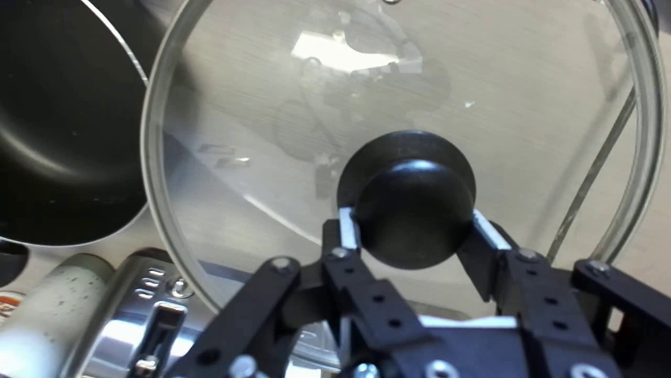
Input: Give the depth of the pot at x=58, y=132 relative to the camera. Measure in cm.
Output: around 40.7 centimetres
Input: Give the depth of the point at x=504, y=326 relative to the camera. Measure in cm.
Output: around 9.8 centimetres
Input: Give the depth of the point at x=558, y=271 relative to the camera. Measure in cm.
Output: around 12.6 centimetres
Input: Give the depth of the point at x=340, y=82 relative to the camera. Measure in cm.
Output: around 38.4 centimetres
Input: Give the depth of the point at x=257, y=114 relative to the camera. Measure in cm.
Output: around 40.0 centimetres
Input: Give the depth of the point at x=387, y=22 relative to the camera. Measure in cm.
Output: around 35.7 centimetres
